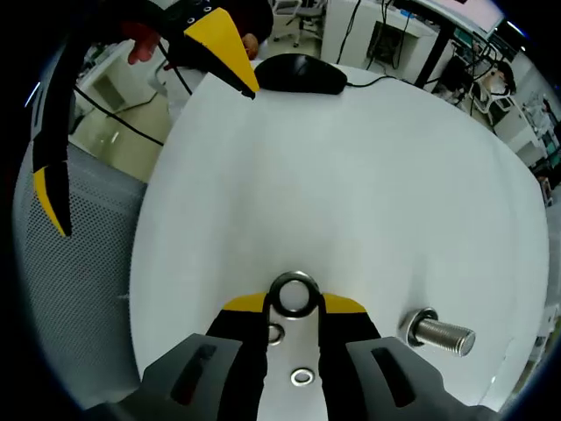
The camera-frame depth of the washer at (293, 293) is 12 cm.
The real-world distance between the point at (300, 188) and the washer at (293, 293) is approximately 8 cm.
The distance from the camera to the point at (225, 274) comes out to 13 cm.
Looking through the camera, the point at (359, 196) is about 14 cm away.
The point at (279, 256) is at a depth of 13 cm.
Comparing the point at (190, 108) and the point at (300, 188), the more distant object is the point at (190, 108).
